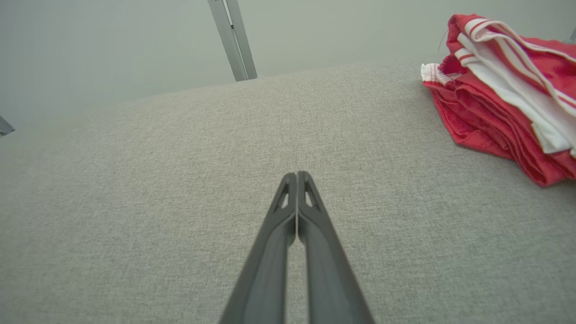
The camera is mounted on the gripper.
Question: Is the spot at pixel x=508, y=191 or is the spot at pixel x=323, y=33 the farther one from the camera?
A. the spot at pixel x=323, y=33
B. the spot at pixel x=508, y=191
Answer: A

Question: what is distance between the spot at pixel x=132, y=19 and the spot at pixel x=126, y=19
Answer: 1.7 centimeters

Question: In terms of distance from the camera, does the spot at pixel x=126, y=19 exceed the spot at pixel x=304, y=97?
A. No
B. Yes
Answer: B

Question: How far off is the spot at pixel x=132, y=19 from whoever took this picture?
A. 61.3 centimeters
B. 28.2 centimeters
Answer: A

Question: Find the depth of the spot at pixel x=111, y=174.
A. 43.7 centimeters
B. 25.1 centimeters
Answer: B

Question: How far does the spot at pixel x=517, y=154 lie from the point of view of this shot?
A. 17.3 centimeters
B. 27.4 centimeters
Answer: A

